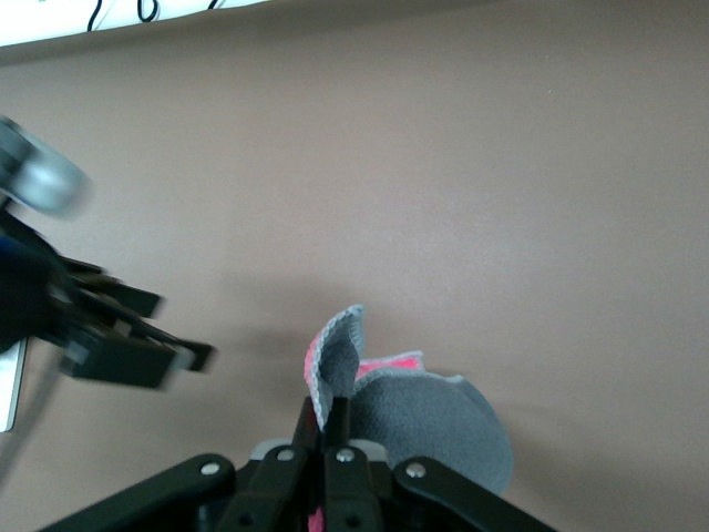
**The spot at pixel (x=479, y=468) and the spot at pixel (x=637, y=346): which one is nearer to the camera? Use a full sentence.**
For the spot at pixel (x=479, y=468) versus the spot at pixel (x=637, y=346), closer to the camera is the spot at pixel (x=479, y=468).

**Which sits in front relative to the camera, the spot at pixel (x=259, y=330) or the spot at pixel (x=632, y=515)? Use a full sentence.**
Of the spot at pixel (x=259, y=330) and the spot at pixel (x=632, y=515), the shallower in depth is the spot at pixel (x=632, y=515).

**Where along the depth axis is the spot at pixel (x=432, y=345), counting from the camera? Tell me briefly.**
The depth of the spot at pixel (x=432, y=345) is 455 millimetres.

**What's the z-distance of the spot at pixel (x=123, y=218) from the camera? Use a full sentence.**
Relative to the camera, the spot at pixel (x=123, y=218) sits at a depth of 626 millimetres.

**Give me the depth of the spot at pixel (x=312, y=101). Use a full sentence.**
The z-distance from the camera to the spot at pixel (x=312, y=101) is 547 millimetres.

